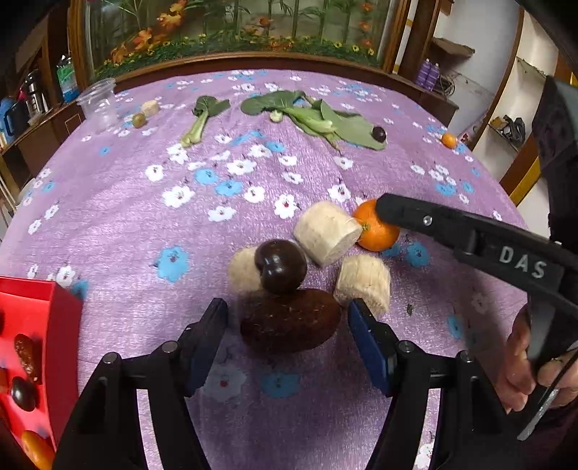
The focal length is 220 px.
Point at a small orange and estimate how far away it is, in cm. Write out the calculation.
Position in the image: (380, 235)
Opposite edges: (356, 208), (388, 248)
Size in pixels = √((388 − 356)² + (248 − 208)²) = 51 px
True size ≈ 3.5 cm
Distance = focal length × true size / size in pixels = 220 × 3.5 / 51 = 15.1 cm
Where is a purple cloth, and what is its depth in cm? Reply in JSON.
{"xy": [105, 226], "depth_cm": 14.3}
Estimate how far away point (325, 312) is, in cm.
10.2
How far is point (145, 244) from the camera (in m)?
0.140
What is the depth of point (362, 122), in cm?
29.5
